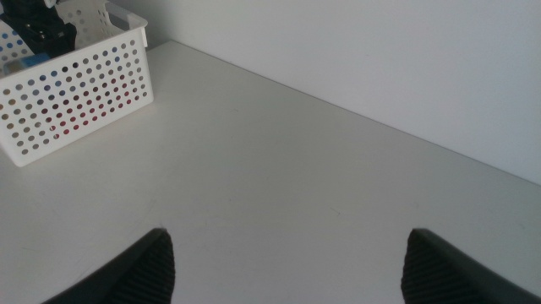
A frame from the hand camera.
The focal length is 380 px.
Say whether the dustbin near <77, 94> is located less than 30 cm from the camera that shot this. True or false?

false

How far away from the viewer does pixel <420, 248> sit? In cm, please. Number only.

11

Camera-to-pixel <146, 209> range? In cm, please. Number only.

51

What's the depth to pixel <102, 125>? In cm, please. Number only.

62

